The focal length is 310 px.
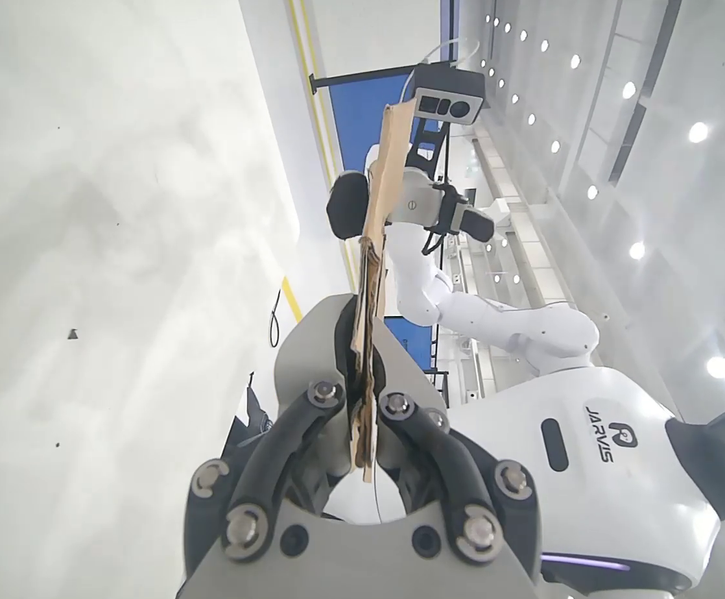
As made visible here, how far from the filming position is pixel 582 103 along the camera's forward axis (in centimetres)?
466.9

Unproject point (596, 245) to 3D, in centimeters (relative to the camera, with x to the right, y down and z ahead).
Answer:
(362.1, -84.0, 470.7)

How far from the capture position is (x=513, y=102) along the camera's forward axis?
20.791 feet

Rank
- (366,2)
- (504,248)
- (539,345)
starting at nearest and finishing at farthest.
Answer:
(539,345) < (366,2) < (504,248)

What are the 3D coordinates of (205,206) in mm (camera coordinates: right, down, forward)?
(-198, -118, 395)

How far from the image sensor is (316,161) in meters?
2.789

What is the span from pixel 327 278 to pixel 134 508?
9.005ft

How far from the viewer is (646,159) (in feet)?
12.470

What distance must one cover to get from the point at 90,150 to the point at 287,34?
8.753 ft

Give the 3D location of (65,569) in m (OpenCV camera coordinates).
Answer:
(-0.220, 0.198, 0.191)

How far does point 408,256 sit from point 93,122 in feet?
1.428

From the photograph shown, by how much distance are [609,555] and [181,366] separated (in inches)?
20.74

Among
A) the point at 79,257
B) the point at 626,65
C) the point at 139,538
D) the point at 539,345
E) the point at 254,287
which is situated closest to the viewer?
the point at 79,257

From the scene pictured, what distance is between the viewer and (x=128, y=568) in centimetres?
24.3

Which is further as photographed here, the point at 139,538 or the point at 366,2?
the point at 366,2

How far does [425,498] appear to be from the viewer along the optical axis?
2.89 inches

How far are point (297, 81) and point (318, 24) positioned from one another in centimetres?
48.2

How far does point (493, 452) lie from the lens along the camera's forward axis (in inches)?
16.41

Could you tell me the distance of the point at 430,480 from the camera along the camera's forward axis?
72 mm

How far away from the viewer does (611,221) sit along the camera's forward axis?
4.417m

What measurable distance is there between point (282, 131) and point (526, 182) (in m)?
5.675

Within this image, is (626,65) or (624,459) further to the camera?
(626,65)

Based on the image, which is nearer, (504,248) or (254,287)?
(254,287)
